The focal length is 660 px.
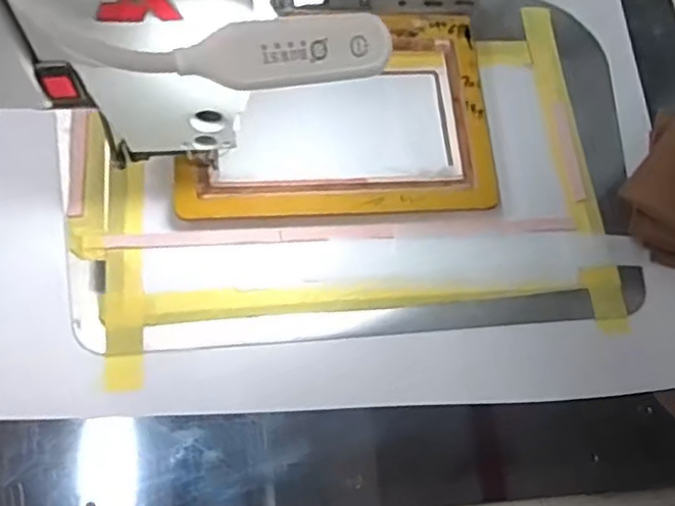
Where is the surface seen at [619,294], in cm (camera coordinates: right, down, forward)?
(20.6, 3.1, 47.1)

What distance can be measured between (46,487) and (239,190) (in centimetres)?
23.0

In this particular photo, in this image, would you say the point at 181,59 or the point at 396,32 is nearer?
the point at 181,59

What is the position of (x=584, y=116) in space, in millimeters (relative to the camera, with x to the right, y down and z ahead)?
(203, -110, 547)

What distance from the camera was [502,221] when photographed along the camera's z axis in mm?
503

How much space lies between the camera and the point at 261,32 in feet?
1.026

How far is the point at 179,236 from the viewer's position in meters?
0.477

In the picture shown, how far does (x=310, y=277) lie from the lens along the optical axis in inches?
18.64

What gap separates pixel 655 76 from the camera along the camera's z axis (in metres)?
0.563

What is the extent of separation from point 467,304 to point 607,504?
0.168m

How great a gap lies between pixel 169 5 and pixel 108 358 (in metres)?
0.229

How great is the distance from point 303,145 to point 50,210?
194mm

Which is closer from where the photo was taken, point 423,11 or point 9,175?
point 9,175

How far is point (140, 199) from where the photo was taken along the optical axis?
0.489 meters

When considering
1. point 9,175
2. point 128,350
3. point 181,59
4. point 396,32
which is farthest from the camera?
point 396,32

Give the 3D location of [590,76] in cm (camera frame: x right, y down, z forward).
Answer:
(21.4, -14.7, 56.6)

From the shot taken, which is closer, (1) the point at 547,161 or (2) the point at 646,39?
(1) the point at 547,161

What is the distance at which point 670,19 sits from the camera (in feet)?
1.953

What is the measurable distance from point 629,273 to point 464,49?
0.217 meters

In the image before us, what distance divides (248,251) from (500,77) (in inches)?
9.94

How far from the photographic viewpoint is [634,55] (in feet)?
1.886

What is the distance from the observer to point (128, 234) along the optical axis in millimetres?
475

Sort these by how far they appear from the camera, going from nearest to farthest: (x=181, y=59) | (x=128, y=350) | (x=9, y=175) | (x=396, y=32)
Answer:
(x=181, y=59) < (x=128, y=350) < (x=9, y=175) < (x=396, y=32)
